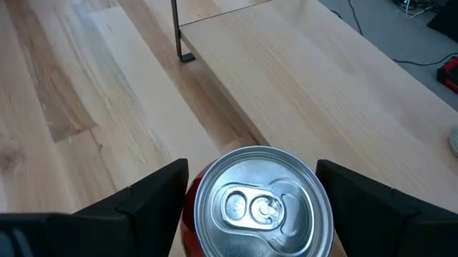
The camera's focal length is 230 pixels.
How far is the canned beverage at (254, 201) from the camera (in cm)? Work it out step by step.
Actual span ≈ 5.3 cm
Endpoints: (186, 201), (328, 201)
Span in the image = 328 − 186 = 142 px
Distance from the camera = focal length × actual span / span in the image = 230 × 5.3 / 142 = 8.6 cm
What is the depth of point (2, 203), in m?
0.19
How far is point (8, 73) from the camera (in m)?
0.25
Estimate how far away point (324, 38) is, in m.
0.27
